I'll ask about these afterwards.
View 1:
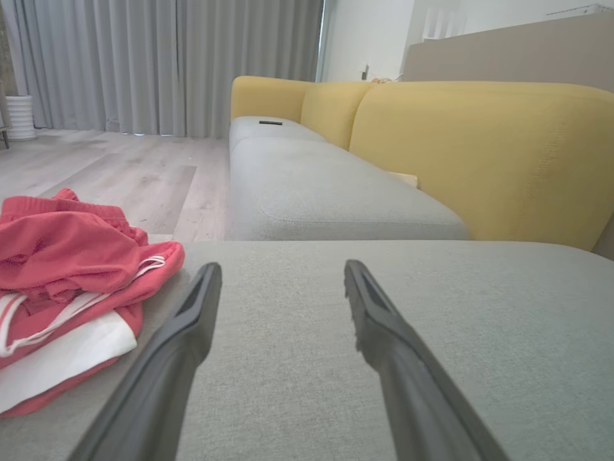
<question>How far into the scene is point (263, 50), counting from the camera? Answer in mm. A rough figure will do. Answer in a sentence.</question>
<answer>Seen from the camera, point (263, 50) lies at a depth of 3465 millimetres.</answer>
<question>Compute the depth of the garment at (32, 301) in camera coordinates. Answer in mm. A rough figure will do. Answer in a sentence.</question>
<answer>The camera is separated from the garment at (32, 301) by 219 millimetres.</answer>
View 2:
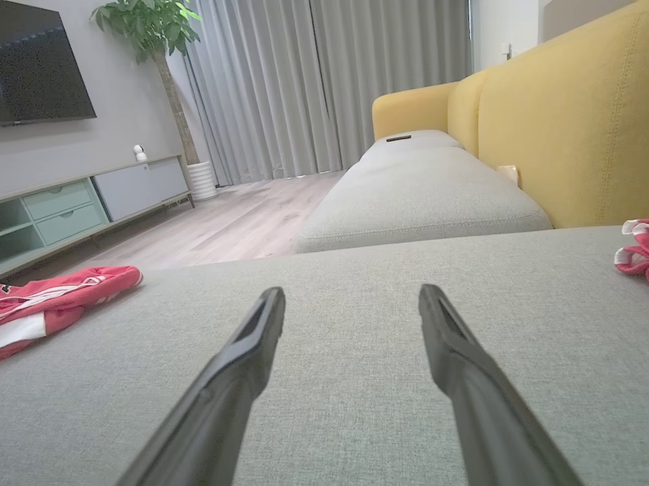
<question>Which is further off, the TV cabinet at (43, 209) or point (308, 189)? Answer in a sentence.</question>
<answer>Comparing how far the TV cabinet at (43, 209) and point (308, 189) are from the camera, the farther is point (308, 189).</answer>
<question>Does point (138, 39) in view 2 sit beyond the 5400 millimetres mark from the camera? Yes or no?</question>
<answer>no</answer>
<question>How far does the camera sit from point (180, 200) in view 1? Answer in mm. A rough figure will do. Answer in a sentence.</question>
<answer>Measured from the camera, point (180, 200) in view 1 is 1656 millimetres away.</answer>
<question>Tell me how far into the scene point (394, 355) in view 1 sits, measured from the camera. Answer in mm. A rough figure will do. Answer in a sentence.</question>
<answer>In camera coordinates, point (394, 355) in view 1 has a depth of 71 millimetres.</answer>
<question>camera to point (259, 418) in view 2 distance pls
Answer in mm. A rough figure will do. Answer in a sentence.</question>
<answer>The range from the camera to point (259, 418) in view 2 is 233 millimetres.</answer>
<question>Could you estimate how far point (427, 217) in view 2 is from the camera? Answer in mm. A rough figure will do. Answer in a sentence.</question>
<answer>The distance between the lens and point (427, 217) in view 2 is 691 millimetres.</answer>
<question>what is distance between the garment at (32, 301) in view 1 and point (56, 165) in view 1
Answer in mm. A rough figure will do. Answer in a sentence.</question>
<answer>The garment at (32, 301) in view 1 and point (56, 165) in view 1 sit about 2390 millimetres from each other.</answer>
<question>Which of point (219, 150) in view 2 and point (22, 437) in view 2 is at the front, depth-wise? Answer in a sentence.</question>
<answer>Between point (22, 437) in view 2 and point (219, 150) in view 2, the nearer to the camera turns out to be point (22, 437) in view 2.</answer>
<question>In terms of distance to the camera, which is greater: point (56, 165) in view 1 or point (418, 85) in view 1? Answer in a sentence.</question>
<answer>Of point (56, 165) in view 1 and point (418, 85) in view 1, the one farther from the camera is point (56, 165) in view 1.</answer>
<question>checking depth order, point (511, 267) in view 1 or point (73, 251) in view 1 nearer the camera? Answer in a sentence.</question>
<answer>Of point (511, 267) in view 1 and point (73, 251) in view 1, nearest the camera position is point (73, 251) in view 1.</answer>
